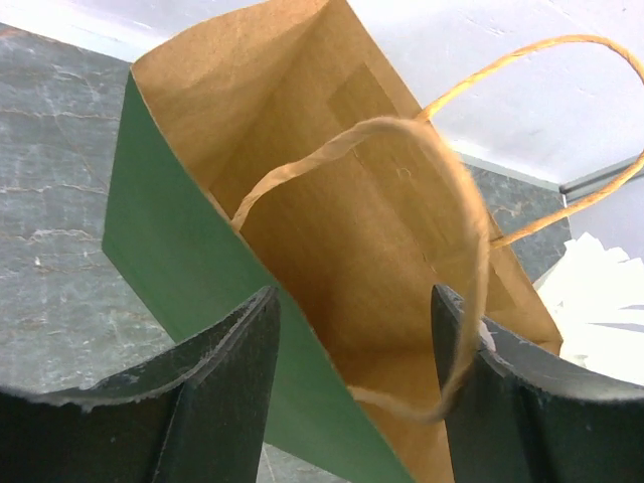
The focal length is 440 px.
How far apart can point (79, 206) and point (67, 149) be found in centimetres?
5.2

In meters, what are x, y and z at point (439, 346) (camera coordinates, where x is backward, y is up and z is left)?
(-0.130, -0.032, -0.036)

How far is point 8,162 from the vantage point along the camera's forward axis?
369mm

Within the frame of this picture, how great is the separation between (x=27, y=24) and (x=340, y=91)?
34.2 centimetres

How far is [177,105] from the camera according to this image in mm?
203

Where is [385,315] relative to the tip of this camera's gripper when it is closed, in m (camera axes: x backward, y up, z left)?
(-0.135, -0.030, -0.031)

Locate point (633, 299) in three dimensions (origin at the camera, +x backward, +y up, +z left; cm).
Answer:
(-36.7, -5.2, -28.2)

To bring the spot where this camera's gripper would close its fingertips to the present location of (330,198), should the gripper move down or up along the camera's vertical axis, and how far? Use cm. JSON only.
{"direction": "up", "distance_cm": 4.6}

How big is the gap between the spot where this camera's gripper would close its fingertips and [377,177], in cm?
12.1

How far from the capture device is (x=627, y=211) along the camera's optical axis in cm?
67.9

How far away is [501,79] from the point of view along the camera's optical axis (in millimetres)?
495

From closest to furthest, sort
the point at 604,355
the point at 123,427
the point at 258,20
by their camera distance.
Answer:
the point at 123,427, the point at 258,20, the point at 604,355

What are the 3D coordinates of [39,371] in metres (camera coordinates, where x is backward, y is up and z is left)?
(-0.342, -0.098, 0.210)

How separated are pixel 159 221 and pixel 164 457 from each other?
168 mm

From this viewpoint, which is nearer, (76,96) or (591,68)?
(76,96)

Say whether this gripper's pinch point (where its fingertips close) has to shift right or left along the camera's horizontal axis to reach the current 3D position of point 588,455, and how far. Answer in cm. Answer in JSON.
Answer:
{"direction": "right", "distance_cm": 2.1}

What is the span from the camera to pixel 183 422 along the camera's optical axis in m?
0.069

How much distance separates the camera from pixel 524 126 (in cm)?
58.2

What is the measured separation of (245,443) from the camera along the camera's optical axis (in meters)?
0.102

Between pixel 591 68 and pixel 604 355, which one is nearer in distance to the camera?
pixel 604 355

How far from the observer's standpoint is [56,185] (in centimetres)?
38.0

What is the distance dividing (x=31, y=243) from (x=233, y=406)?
1.119 ft

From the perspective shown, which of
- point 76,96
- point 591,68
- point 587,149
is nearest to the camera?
point 76,96

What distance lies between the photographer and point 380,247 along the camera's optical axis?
27.1 centimetres

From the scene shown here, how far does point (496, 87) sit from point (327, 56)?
0.367 m

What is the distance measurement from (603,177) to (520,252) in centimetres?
22.8
